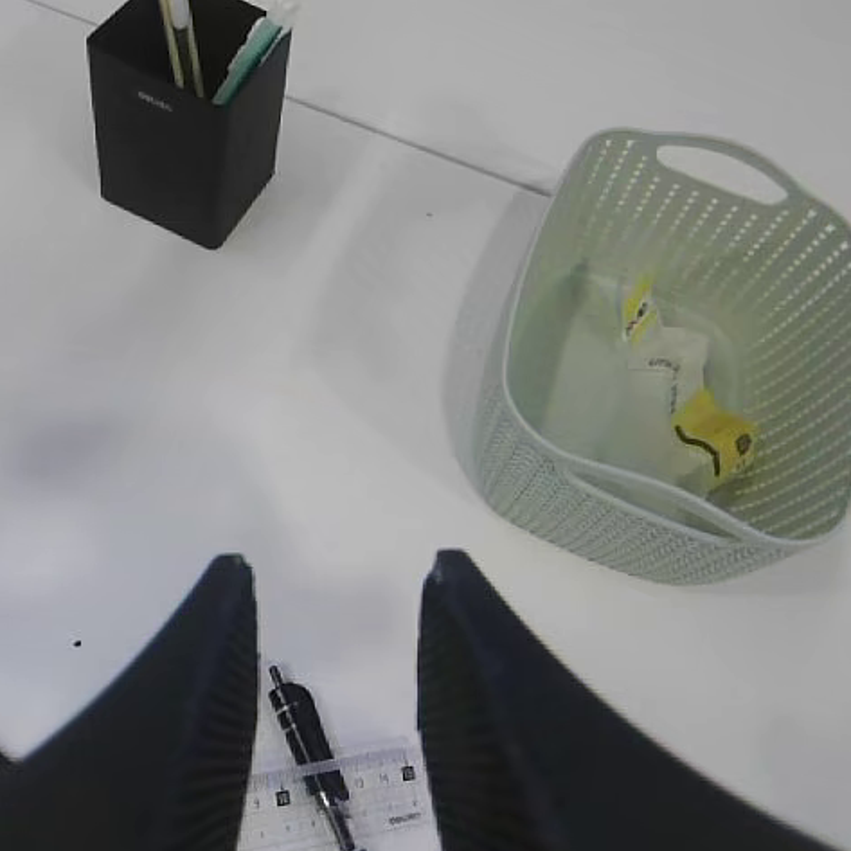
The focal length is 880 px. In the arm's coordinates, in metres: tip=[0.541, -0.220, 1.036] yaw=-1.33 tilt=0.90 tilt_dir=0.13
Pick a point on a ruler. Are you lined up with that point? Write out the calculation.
Ruler: at (331, 788)
Going straight down, the gripper lands at: (233, 750)
Offset right in the picture ≈ 0.038 m
Offset up in the picture ≈ -0.014 m
Picture right, in the arm's axes = (cos(yaw), sin(yaw)) = (cos(-1.33), sin(-1.33)) = (0.238, -0.971)
Picture up, in the arm's axes = (-sin(yaw), cos(yaw)) = (0.971, 0.238)
Move = offset right × picture right + offset up × picture up = 0.038 × (0.238, -0.971) + (-0.014) × (0.971, 0.238) = (-0.005, -0.040) m
New position = tip + move = (0.541, -0.220) + (-0.005, -0.040) = (0.536, -0.260) m
Length of the move = √((-0.005)² + (-0.040)²) = 0.040 m
Lined up (within 0.02 m)? 0.040 ≥ 0.02, so no
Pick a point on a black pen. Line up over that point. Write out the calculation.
Black pen: at (306, 725)
Going straight down, the gripper lands at: (233, 750)
Offset right in the picture ≈ 0.028 m
Offset up in the picture ≈ 0.009 m
Picture right, in the arm's axes = (cos(yaw), sin(yaw)) = (cos(-1.33), sin(-1.33)) = (0.238, -0.971)
Picture up, in the arm's axes = (-sin(yaw), cos(yaw)) = (0.971, 0.238)
Move = offset right × picture right + offset up × picture up = 0.028 × (0.238, -0.971) + 0.009 × (0.971, 0.238) = (0.015, -0.025) m
New position = tip + move = (0.541, -0.220) + (0.015, -0.025) = (0.556, -0.245) m
Length of the move = √(0.015² + (-0.025)²) = 0.029 m
Already lined up (within 0.02 m)? 0.029 ≥ 0.02, so no
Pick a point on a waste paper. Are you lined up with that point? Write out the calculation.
Waste paper: at (673, 382)
Going straight down, the gripper lands at: (233, 750)
Offset right in the picture ≈ 0.224 m
Offset up in the picture ≈ 0.182 m
Picture right, in the arm's axes = (cos(yaw), sin(yaw)) = (cos(-1.33), sin(-1.33)) = (0.238, -0.971)
Picture up, in the arm's axes = (-sin(yaw), cos(yaw)) = (0.971, 0.238)
Move = offset right × picture right + offset up × picture up = 0.224 × (0.238, -0.971) + 0.182 × (0.971, 0.238) = (0.230, -0.174) m
New position = tip + move = (0.541, -0.220) + (0.230, -0.174) = (0.771, -0.394) m
Length of the move = √(0.230² + (-0.174)²) = 0.288 m
Lined up (within 0.02 m)? 0.288 ≥ 0.02, so no
